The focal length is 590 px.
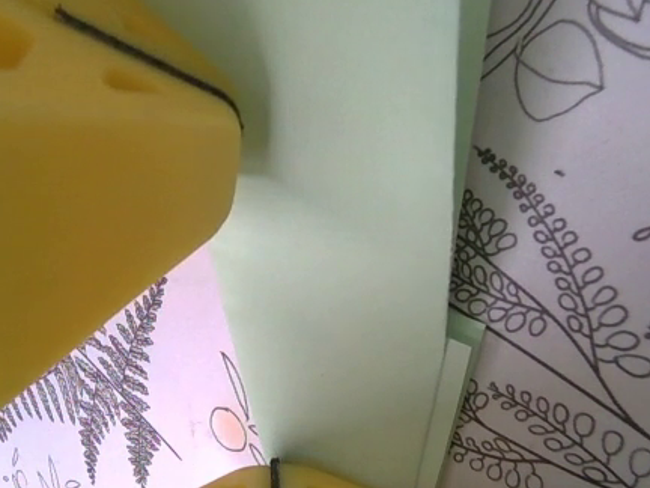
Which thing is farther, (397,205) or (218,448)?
(218,448)

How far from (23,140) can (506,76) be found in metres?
0.050

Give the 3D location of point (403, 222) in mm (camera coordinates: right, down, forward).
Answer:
(9, -2, 71)

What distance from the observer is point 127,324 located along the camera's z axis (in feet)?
0.365

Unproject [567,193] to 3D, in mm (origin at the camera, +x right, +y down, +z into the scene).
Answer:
(25, -5, 65)

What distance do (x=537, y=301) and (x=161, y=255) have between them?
0.042 m

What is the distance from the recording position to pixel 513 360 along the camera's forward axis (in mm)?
70

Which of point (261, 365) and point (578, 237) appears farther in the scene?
point (261, 365)

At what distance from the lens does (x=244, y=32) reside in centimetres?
7.2

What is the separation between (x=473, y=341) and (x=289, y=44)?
0.136 ft

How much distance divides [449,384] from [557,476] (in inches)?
0.61

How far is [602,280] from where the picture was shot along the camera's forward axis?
0.064 metres

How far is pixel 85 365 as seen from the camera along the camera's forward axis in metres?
0.122

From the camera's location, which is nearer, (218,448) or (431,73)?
(431,73)

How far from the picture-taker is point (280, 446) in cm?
9.1

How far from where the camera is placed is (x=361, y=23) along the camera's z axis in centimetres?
6.5

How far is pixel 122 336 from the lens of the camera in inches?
4.45
